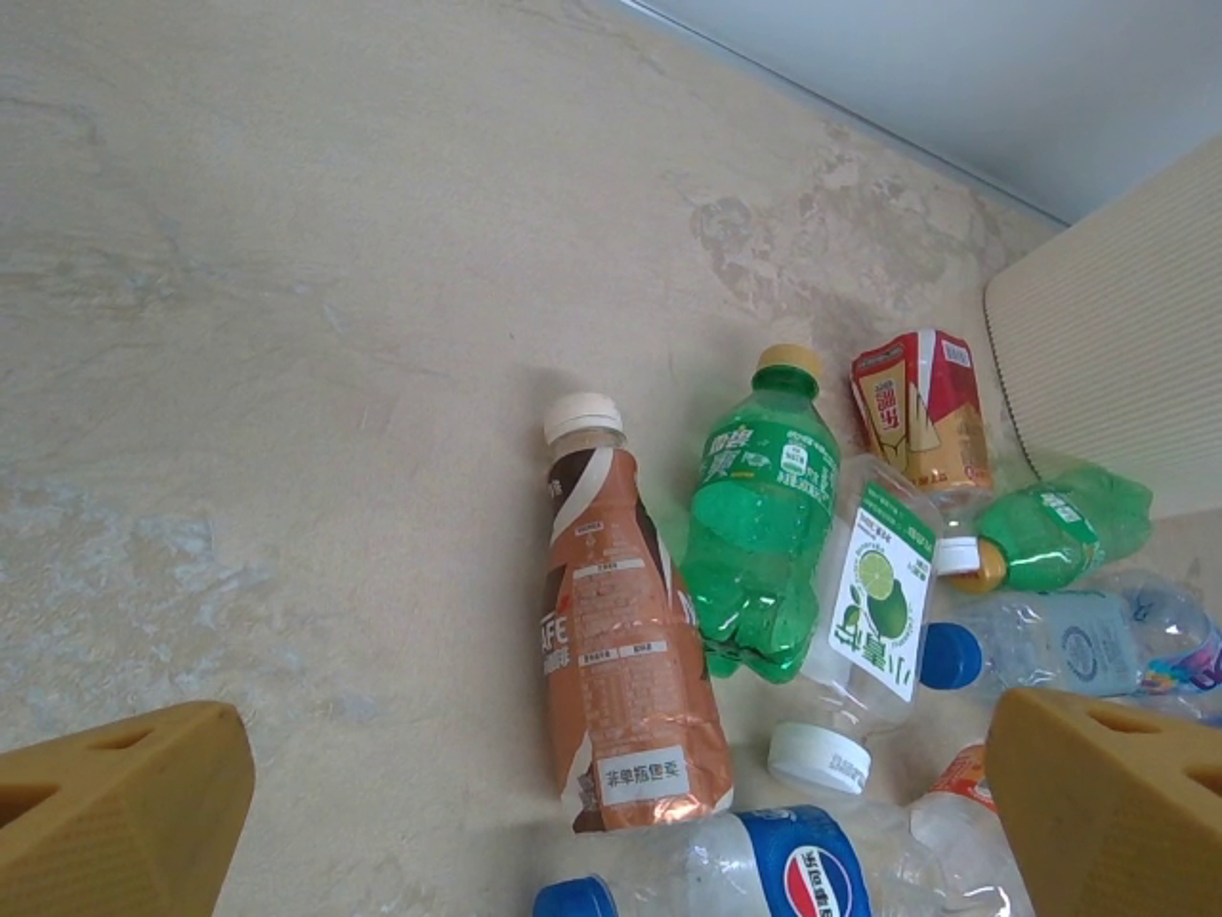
quick one: x, y, z of the green bottle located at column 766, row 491 from the camera in millimeters? axes x right, y down, z forward.
(67, 16, 307)
